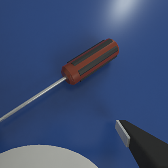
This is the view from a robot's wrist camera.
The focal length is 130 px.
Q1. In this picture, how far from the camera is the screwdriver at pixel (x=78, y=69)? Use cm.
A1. 11.8 centimetres.

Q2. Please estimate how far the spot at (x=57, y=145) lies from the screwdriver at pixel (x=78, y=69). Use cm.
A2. 6.8 centimetres.

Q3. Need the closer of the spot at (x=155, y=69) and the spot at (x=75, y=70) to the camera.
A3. The spot at (x=75, y=70).

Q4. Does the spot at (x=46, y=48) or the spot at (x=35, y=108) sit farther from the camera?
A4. The spot at (x=46, y=48).

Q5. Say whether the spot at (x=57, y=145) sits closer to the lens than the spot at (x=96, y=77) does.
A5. Yes.

